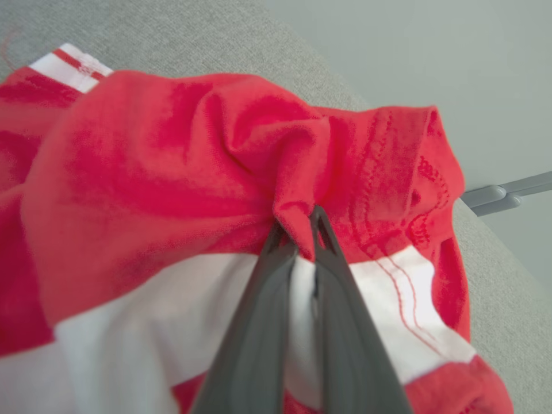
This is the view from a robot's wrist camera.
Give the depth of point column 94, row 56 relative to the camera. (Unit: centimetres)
About 12.4 centimetres.
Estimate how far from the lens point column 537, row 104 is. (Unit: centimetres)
The camera is 35.4 centimetres from point column 537, row 104.
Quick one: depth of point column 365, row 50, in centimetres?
41.3 centimetres from the camera.
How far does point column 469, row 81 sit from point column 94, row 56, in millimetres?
453 millimetres or so.
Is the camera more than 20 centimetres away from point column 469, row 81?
yes
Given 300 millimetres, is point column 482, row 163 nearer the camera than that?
no
